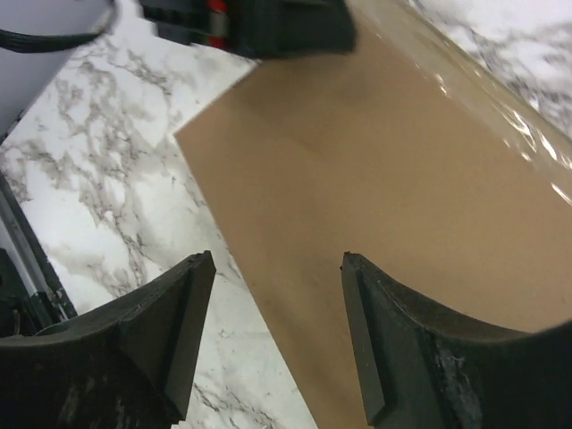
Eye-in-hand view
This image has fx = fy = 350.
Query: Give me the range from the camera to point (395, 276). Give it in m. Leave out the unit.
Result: 0.184
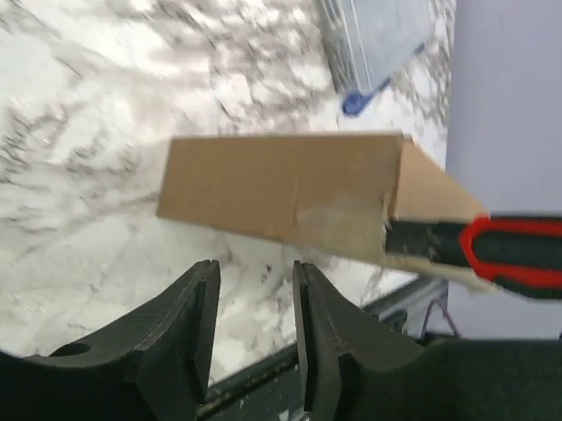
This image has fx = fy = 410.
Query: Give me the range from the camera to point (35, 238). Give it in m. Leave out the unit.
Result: 0.242
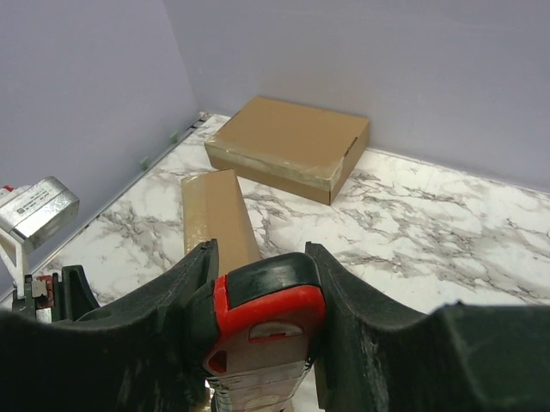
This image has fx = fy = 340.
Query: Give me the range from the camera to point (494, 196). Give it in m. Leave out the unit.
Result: 0.553
